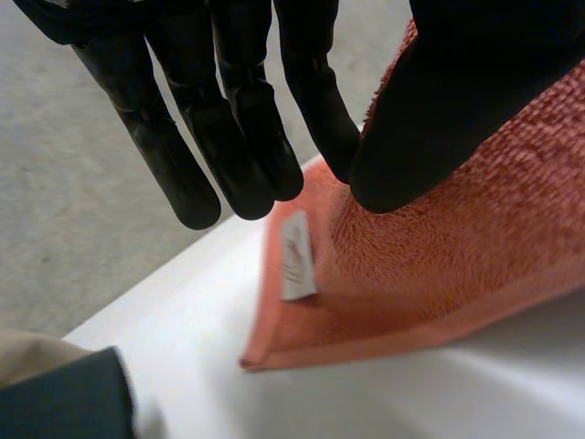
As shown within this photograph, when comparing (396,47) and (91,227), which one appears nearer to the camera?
(91,227)

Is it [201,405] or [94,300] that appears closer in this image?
[201,405]

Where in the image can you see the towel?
(457, 264)

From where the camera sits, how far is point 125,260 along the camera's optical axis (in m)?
0.529

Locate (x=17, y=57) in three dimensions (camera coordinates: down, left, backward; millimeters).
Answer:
(-212, 354, -457)

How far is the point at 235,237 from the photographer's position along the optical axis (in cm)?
46.6

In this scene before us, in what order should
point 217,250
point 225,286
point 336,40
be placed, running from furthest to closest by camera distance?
point 336,40 → point 217,250 → point 225,286

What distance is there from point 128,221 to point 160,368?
0.327 meters

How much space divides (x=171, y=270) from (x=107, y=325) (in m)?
0.103

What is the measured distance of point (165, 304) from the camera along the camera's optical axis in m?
0.378

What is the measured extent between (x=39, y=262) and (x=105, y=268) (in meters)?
0.080

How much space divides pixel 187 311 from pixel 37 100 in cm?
37.1

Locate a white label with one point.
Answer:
(298, 255)

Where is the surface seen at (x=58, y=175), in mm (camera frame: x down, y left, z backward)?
(-64, 320, -484)

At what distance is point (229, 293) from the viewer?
1.025ft

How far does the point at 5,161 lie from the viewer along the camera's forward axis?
456 millimetres

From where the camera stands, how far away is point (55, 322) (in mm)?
489

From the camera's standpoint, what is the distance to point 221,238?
0.503 meters

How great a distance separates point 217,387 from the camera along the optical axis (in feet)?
0.668
